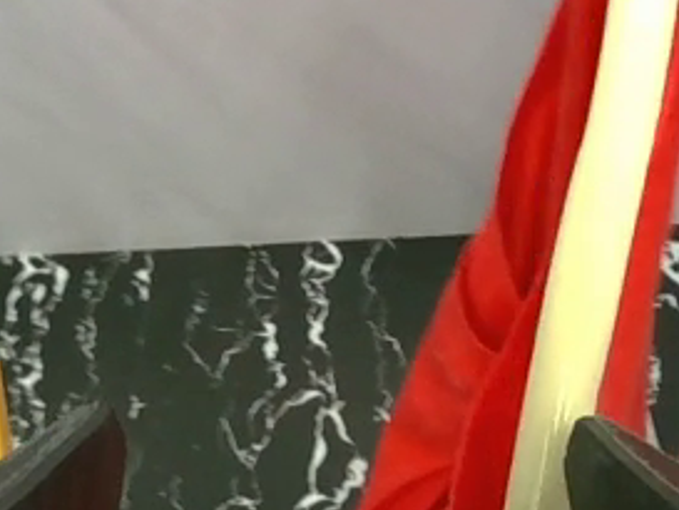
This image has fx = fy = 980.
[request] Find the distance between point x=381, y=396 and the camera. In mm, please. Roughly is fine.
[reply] 658
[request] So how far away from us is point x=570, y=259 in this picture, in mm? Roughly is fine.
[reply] 158
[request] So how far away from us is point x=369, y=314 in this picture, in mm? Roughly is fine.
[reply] 694
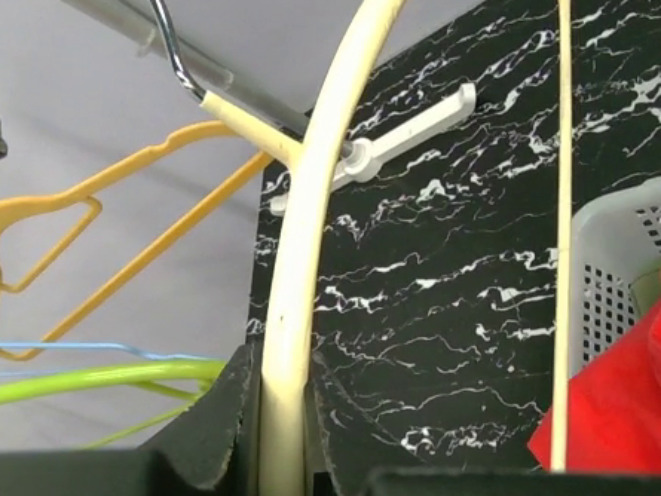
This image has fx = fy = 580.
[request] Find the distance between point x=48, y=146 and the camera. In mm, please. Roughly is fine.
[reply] 759
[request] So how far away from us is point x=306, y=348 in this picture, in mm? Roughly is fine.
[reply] 116
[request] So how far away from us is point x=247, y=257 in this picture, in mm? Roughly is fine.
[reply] 970
